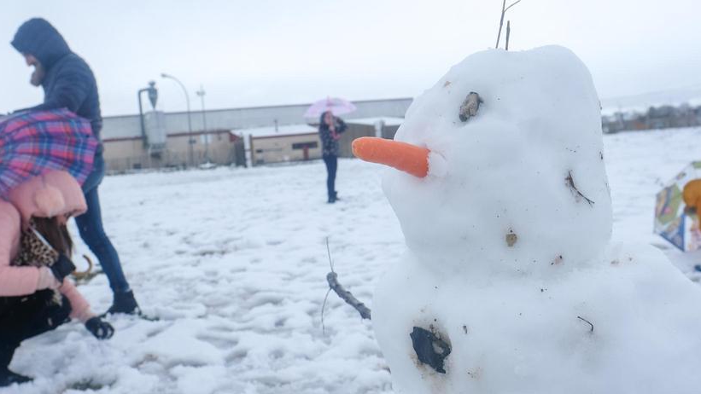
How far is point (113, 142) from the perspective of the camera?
35.8 meters

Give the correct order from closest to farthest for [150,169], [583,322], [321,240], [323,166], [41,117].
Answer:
[583,322]
[41,117]
[321,240]
[323,166]
[150,169]

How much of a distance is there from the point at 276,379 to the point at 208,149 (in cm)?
3432

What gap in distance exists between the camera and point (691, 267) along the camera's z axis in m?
4.23

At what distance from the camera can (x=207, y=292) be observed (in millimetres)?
4200

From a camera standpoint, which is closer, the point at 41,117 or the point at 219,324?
the point at 41,117

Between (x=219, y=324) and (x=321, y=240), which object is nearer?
(x=219, y=324)

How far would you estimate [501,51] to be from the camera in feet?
3.57

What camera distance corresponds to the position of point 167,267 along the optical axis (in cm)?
513

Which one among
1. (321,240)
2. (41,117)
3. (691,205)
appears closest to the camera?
(41,117)

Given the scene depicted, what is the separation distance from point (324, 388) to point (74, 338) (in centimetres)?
168

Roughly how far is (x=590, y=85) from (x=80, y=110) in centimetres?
321

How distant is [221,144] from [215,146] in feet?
1.34

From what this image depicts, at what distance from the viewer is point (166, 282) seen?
4582 mm

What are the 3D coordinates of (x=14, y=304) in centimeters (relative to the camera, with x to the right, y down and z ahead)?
(-174, 56, 276)

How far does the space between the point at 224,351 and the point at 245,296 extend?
3.27 ft

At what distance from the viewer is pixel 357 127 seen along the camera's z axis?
1199 inches

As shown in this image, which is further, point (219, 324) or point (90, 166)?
point (219, 324)

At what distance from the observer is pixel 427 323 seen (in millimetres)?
1070

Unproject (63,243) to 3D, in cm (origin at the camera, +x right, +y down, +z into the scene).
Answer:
(-152, 25, 283)

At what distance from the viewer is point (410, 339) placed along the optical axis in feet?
3.64

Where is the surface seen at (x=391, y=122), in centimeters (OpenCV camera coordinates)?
(219, -409, 3061)

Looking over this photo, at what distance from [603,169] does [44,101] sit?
10.7ft
